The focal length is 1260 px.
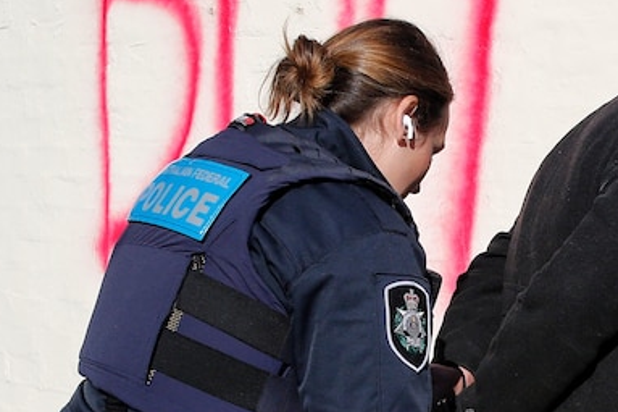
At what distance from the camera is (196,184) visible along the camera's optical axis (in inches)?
72.5

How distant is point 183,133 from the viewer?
11.5 ft

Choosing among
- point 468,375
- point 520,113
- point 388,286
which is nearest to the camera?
point 388,286

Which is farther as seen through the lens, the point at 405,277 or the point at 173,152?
the point at 173,152

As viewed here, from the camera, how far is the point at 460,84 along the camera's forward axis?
3.10 metres

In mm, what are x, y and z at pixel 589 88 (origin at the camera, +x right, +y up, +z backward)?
(650, 272, -2973)

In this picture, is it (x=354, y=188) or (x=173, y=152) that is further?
(x=173, y=152)

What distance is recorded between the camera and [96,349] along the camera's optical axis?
1871 mm

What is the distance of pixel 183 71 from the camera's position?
11.4 ft

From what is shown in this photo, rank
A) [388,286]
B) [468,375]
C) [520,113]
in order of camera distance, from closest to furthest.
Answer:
[388,286]
[468,375]
[520,113]

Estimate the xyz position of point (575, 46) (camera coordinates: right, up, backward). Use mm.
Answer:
(618, 370, -2985)

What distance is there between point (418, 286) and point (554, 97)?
1387 mm

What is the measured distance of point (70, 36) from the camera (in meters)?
3.75

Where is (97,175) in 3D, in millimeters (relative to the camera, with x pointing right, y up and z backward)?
(-617, 89, -3666)

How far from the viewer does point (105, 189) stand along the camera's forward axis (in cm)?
365

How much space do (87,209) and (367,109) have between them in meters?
1.87

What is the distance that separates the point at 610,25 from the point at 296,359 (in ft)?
5.09

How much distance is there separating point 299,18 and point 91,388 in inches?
62.0

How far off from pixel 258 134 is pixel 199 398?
0.41m

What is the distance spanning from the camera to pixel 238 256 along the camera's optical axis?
1.75 meters

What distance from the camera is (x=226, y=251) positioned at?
1761mm

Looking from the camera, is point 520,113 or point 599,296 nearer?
point 599,296

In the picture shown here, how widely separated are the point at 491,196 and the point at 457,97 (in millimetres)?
253
